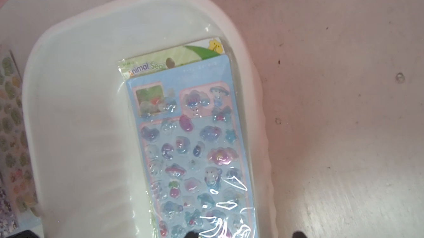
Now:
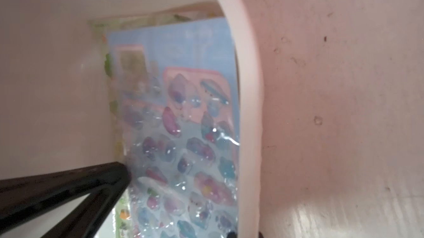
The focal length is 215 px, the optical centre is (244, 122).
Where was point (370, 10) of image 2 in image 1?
[307, 42]
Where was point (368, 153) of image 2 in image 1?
[314, 143]
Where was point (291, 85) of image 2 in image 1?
[257, 95]
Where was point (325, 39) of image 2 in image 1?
[279, 62]
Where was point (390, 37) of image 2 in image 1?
[321, 60]
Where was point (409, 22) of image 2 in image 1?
[333, 49]
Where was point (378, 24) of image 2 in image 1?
[313, 51]
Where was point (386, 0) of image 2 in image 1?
[317, 35]
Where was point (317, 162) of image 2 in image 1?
[279, 152]
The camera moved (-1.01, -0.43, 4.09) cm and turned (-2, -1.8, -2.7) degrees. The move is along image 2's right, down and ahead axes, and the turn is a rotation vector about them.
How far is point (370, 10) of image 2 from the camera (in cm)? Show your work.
Same point in image 1: (307, 42)
Lens distortion: small, but non-square pixels can throw off triangulation
Depth by eye ≈ 10.3 cm
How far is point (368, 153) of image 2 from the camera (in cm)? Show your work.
Same point in image 1: (314, 143)
Lens distortion: small
Corrected for the turn = (314, 143) rotated by (2, 1.8, 2.7) degrees = (320, 139)
Disparity in x = 320 - 368 = -48 px
Pixels from centre = 320 - 244 = 76 px
Depth = (focal length * move right - pixels from centre * move ahead) / disparity = (215 * (-1.01) - 76 * 4.09) / (-48) = (-217.15 - 310.84) / (-48) = -527.99 / (-48) = 11.0 cm
